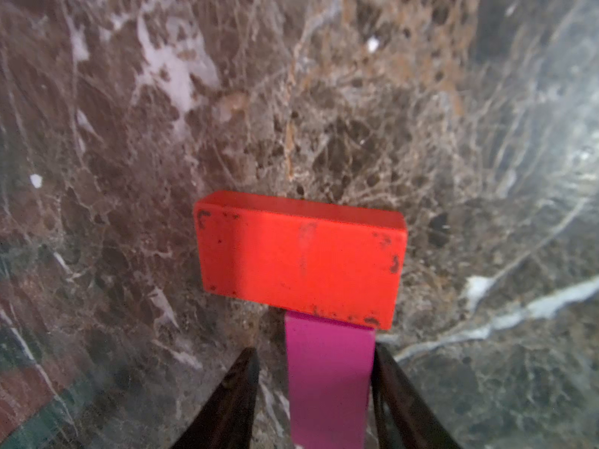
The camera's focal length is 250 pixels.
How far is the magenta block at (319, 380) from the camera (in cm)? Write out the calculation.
Actual size ≈ 2.8 cm
Opposite edges: (288, 380), (370, 380)
Apparent size = 370 − 288 = 82 px
Depth = focal length × actual size ÷ apparent size = 250 × 2.8 ÷ 82 = 8.5 cm
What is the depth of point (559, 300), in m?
0.07
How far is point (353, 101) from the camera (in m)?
0.07
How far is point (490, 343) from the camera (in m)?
0.08
